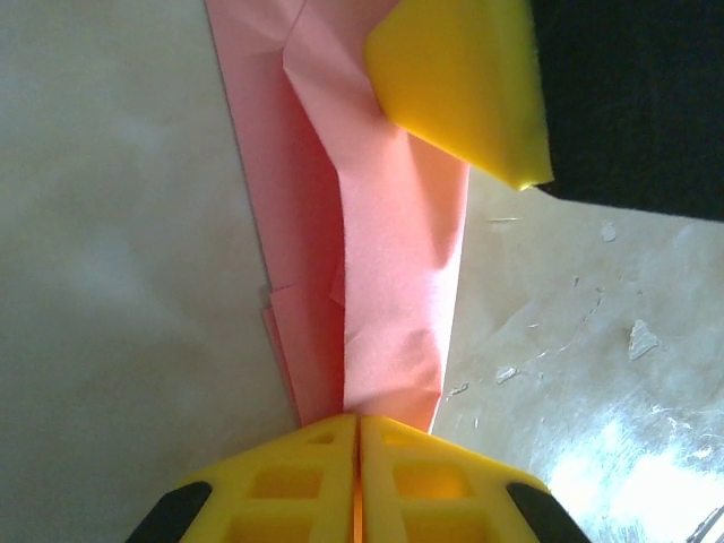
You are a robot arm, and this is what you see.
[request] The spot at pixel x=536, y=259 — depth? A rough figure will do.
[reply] Around 119mm
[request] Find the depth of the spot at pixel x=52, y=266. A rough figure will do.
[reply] Around 67mm
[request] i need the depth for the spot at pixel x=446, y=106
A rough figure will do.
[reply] Around 68mm
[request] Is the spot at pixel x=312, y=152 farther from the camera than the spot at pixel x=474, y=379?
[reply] No
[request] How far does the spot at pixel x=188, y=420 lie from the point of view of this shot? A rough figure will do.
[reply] Around 79mm
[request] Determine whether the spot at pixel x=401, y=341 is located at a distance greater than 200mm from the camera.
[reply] No
